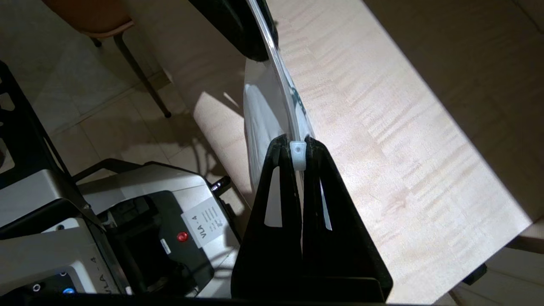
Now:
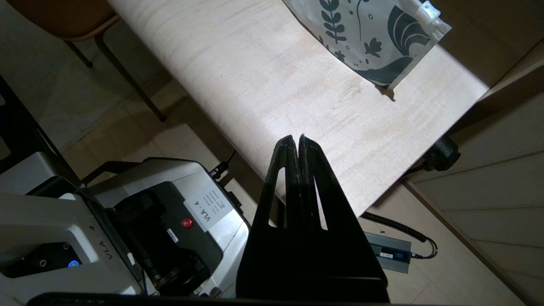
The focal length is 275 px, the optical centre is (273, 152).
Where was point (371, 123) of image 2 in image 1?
[411, 242]
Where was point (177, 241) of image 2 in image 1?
[169, 253]
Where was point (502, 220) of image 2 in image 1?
[488, 279]
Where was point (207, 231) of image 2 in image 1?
[201, 247]
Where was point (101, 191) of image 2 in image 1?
[98, 189]
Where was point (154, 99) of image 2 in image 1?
[161, 92]
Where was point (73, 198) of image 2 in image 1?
[76, 224]
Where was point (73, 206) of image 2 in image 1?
[77, 235]
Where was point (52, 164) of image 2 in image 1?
[58, 184]
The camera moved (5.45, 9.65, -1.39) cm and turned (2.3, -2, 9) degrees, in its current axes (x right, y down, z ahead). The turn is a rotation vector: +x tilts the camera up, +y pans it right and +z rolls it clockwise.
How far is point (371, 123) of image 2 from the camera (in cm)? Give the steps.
Match in image 1: (411, 242)
Lens distortion: small
With the camera's turn undone = (411, 242) rotated by (-2.3, 2, -9) degrees = (439, 232)
Shift in y = 232 - 123 = 109 px
Pixels from centre = 232 - 152 = 80 px
Depth = (focal length × move down - pixels from centre × move ahead) / shift = (275 × 9.65 - 80 × (-1.39)) / 109 = (2653.75 - (-111.2)) / 109 = 2764.95 / 109 = 25.4 cm
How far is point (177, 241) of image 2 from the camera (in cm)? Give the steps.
Match in image 1: (169, 253)
Lens distortion: small
With the camera's turn undone = (169, 253) rotated by (-2.3, 2, -9) degrees = (196, 279)
Shift in y = 279 - 241 = 38 px
Pixels from centre = 279 - 152 = 127 px
Depth = (focal length × move down - pixels from centre × move ahead) / shift = (275 × 9.65 - 127 × (-1.39)) / 38 = (2653.75 - (-176.53)) / 38 = 2830.28 / 38 = 74.5 cm
